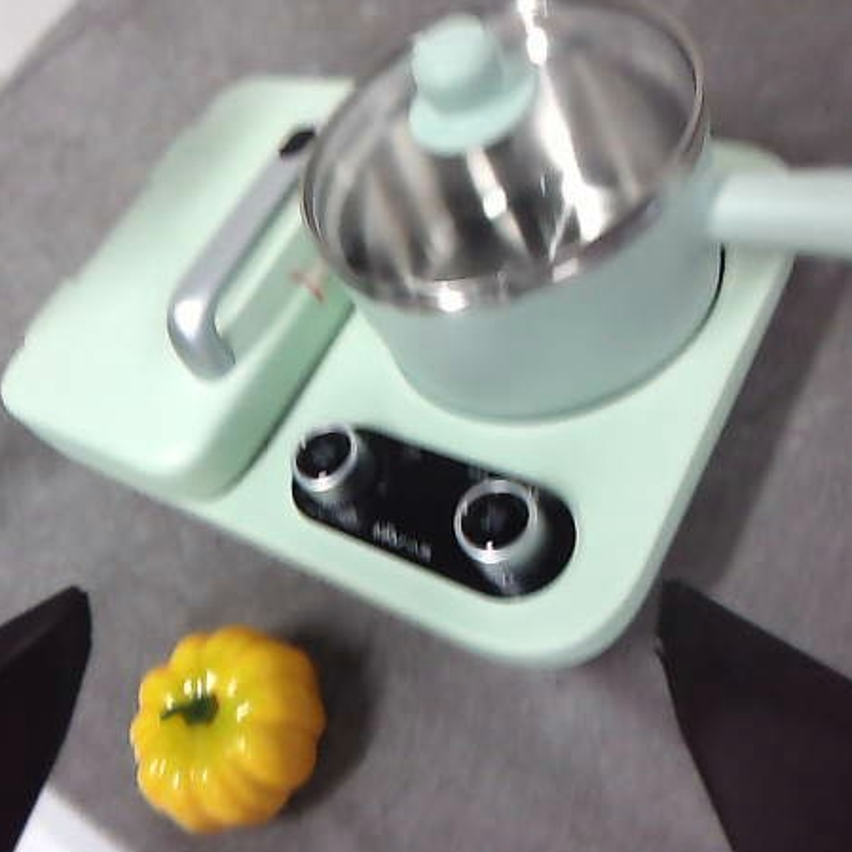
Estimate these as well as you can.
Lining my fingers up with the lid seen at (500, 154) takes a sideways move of 4.6 cm to the right.
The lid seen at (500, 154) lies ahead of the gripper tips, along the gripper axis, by 22.1 cm.
